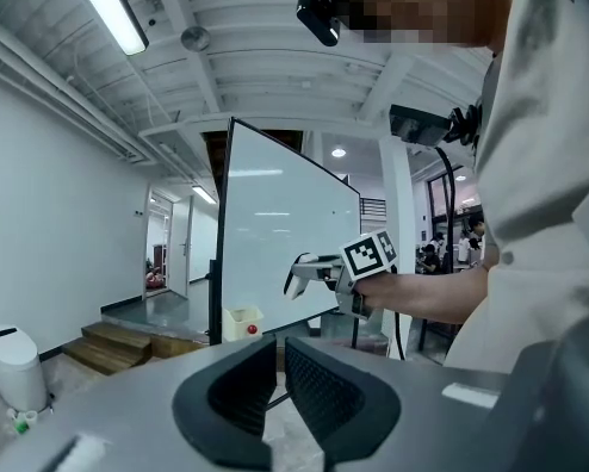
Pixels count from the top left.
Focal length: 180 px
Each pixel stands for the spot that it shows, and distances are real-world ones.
Q: Could you work out the distance between the point at (265,167) and the point at (348,238)?
A: about 82 centimeters
Q: Is the whiteboard at less than 40 centimeters from the camera? Reply YES or NO. Don't guess: give "unknown" if it isn't shown.
A: NO
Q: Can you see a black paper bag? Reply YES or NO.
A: NO
Q: Estimate the distance between the camera and the point at (229,327).
A: about 52 centimeters
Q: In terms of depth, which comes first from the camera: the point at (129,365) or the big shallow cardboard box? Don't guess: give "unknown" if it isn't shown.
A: unknown
